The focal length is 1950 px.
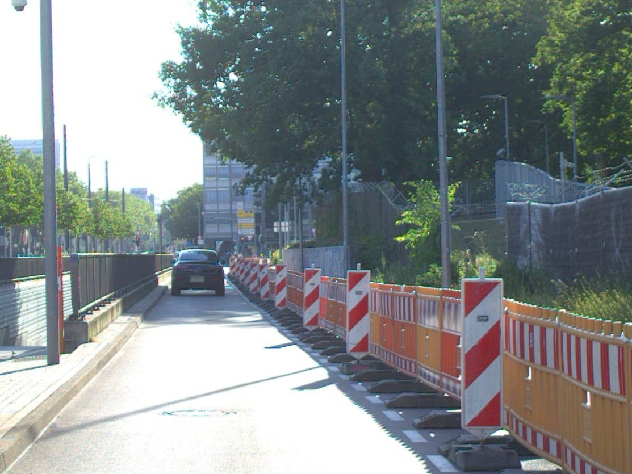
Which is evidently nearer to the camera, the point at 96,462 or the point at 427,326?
the point at 96,462

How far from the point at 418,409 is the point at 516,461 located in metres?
5.03

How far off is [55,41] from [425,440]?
973cm

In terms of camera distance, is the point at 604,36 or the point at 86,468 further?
the point at 604,36

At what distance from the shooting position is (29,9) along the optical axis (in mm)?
23797

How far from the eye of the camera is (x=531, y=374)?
13667 millimetres

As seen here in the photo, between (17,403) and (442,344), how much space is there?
4.55m

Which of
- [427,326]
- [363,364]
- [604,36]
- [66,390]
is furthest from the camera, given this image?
[604,36]

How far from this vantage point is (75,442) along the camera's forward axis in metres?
15.5

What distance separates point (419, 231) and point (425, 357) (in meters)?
40.4

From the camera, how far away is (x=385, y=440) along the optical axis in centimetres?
1573

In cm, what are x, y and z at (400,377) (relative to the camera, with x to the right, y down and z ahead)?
(98, 163, 2270)

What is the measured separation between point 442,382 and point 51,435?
5.70 metres

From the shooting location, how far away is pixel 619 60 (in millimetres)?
68649

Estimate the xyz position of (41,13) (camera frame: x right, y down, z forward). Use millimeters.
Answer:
(-3381, -2733, 23921)

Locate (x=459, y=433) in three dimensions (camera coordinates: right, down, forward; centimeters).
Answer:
(119, 163, 1620)

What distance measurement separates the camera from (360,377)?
24.1 meters

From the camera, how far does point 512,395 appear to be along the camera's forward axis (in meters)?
13.5

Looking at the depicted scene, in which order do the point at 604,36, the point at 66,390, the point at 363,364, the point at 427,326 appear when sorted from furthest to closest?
the point at 604,36 → the point at 363,364 → the point at 427,326 → the point at 66,390

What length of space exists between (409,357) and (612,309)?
383 centimetres

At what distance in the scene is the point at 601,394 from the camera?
35.7 ft

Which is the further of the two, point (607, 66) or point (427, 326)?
point (607, 66)

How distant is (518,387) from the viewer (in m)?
13.4
